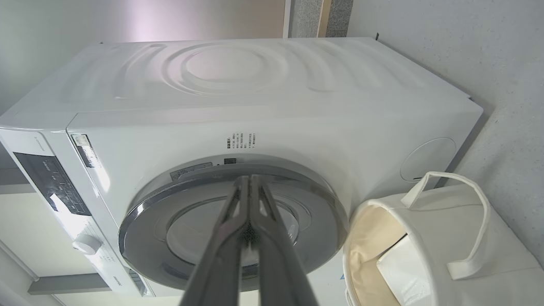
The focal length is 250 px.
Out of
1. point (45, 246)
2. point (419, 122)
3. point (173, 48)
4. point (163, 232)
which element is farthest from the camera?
point (45, 246)

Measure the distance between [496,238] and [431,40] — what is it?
0.44 m

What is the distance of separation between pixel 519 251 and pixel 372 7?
29.26 inches

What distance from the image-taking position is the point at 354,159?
490 millimetres

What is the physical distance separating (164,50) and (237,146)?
39.2cm

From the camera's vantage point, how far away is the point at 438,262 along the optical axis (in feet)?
1.25

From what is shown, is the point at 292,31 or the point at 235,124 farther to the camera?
the point at 292,31

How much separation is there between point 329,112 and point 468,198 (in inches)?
12.08

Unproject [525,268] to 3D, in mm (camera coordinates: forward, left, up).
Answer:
(402, -391, -179)

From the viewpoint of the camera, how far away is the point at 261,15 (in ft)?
3.81

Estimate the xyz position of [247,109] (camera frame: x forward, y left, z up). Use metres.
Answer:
(0.425, 0.043, 0.074)

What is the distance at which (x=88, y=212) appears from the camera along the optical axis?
0.50 m

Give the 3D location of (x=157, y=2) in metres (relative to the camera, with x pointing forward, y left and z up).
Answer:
(1.038, 0.502, 0.661)

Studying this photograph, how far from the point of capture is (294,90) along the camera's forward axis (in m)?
0.49

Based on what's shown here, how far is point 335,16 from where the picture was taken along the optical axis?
93.0cm

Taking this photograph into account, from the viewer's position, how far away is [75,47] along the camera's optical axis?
3.473ft

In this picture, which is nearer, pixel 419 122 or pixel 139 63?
pixel 419 122

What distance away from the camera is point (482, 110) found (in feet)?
1.54

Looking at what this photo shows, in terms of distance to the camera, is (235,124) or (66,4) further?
(66,4)

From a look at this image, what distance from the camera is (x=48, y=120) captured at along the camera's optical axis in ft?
1.22

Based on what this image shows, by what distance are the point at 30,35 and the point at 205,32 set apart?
0.78 m

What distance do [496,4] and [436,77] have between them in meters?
0.17

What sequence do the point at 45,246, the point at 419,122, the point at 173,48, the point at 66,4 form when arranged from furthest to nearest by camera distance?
the point at 45,246, the point at 66,4, the point at 173,48, the point at 419,122
